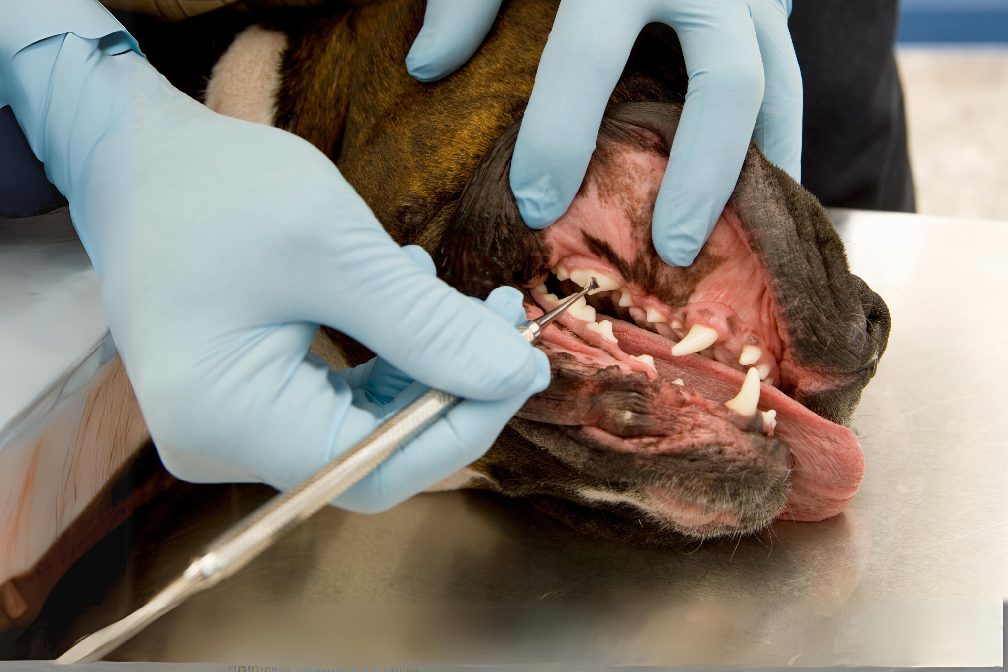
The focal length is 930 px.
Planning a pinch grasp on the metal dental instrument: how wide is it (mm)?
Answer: 8 mm.
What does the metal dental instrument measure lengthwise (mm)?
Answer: 155 mm.
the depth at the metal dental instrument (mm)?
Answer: 214 mm.
